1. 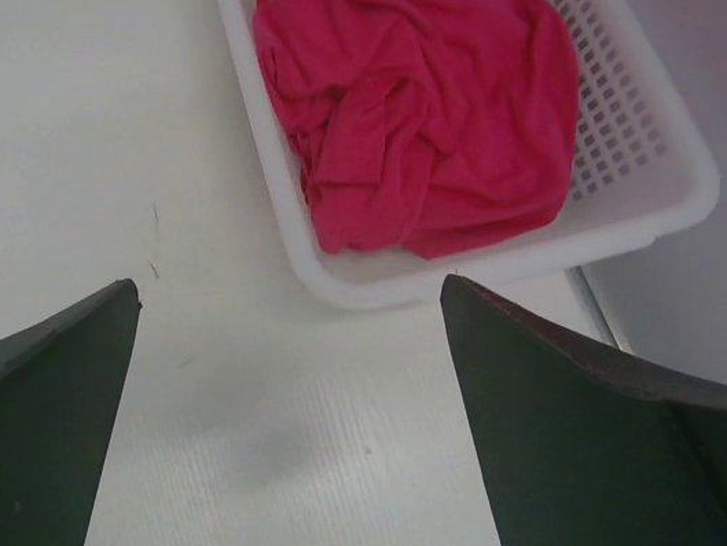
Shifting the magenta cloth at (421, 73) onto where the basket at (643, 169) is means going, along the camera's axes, 5.8 inches to the right, 2.4 inches down and 0.3 inches forward.
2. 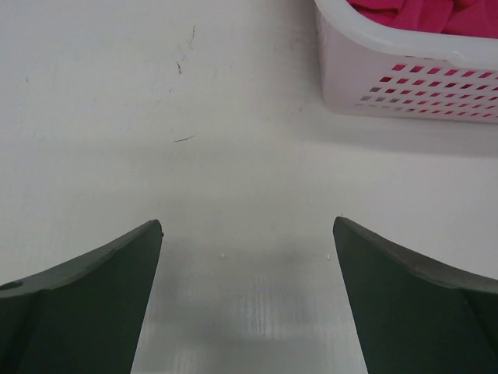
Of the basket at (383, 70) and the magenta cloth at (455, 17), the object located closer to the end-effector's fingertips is the basket.
